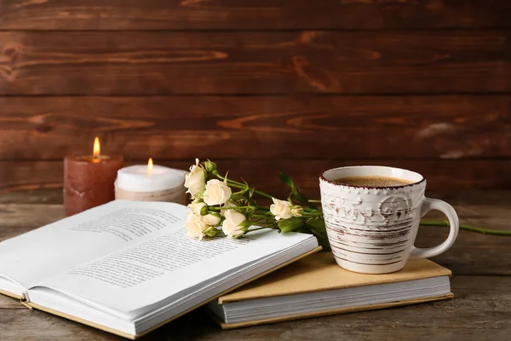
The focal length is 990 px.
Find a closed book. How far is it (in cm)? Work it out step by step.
Pixel: (328, 291)
Edges: (207, 307), (449, 278)
Size in the image = sqrt((449 - 207)^2 + (307 - 278)^2) = 244 px
True size: about 21.7 cm
Depth = focal length * true size / size in the image = 990 * 21.7 / 244 = 88.0 cm
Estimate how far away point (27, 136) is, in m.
1.431
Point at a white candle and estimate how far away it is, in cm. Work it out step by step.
Pixel: (149, 178)
Edges: (117, 178), (184, 177)
Size in the image = sqrt((184 - 117)^2 + (178 - 177)^2) = 67 px
True size: about 7.9 cm
Depth = focal length * true size / size in the image = 990 * 7.9 / 67 = 116.7 cm
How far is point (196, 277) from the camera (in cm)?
84.8
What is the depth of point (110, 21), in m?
1.389
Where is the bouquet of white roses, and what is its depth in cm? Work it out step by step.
Pixel: (244, 207)
Edges: (186, 192), (323, 221)
Size in the image = sqrt((323 - 186)^2 + (221 - 192)^2) = 140 px
True size: about 13.5 cm
Depth = focal length * true size / size in the image = 990 * 13.5 / 140 = 95.5 cm
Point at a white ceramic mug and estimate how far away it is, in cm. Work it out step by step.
Pixel: (379, 219)
Edges: (323, 209), (456, 234)
Size in the image = sqrt((456 - 323)^2 + (234 - 209)^2) = 135 px
True size: about 12.2 cm
Depth = focal length * true size / size in the image = 990 * 12.2 / 135 = 89.5 cm
